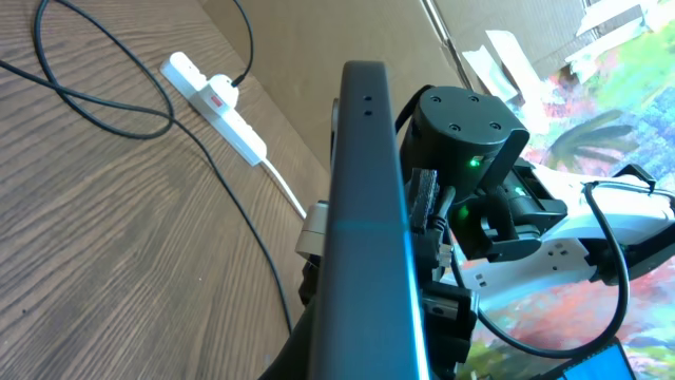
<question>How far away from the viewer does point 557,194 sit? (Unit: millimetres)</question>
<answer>285 mm</answer>
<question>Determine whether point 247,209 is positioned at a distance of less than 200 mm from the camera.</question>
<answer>no</answer>
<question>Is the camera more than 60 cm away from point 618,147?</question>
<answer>yes</answer>
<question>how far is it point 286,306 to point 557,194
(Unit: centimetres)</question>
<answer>34.3 cm</answer>
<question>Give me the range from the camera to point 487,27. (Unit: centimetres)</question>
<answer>79.2 cm</answer>
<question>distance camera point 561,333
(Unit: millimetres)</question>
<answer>1338 mm</answer>
